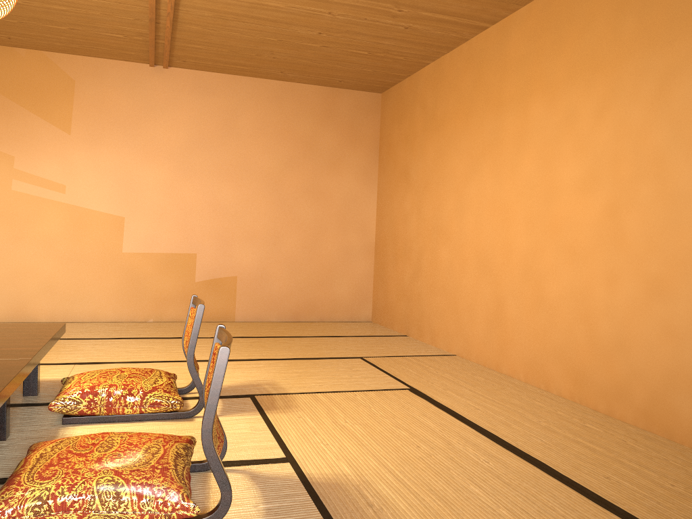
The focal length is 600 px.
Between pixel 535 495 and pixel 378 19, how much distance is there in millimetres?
3501

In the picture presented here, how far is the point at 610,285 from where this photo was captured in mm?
3212

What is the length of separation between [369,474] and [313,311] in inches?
166

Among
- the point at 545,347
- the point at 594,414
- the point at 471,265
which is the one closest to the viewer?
the point at 594,414

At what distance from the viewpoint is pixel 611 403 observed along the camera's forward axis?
3.18 m

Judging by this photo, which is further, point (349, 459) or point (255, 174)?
point (255, 174)

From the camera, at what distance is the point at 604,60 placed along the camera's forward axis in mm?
3298

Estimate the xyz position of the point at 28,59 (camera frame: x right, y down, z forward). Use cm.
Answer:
(-289, -193, 546)

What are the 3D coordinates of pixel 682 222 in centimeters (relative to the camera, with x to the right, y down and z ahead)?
(157, -23, 278)

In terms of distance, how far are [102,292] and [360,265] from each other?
264 cm

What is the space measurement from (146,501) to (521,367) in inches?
112

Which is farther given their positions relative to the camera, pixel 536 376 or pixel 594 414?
pixel 536 376

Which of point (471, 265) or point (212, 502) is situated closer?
point (212, 502)

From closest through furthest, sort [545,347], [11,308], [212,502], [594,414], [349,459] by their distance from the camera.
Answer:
[212,502]
[349,459]
[594,414]
[545,347]
[11,308]

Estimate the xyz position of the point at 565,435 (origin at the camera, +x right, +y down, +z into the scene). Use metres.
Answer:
(1.03, 0.77, 2.82)

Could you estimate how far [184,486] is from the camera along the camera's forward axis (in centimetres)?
180

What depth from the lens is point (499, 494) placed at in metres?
2.11

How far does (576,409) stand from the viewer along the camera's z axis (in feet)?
10.8

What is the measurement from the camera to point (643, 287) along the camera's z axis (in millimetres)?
2997

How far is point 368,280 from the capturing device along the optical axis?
6603mm

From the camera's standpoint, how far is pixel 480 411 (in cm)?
318

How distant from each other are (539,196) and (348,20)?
1.93 m

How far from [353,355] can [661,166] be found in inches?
98.9
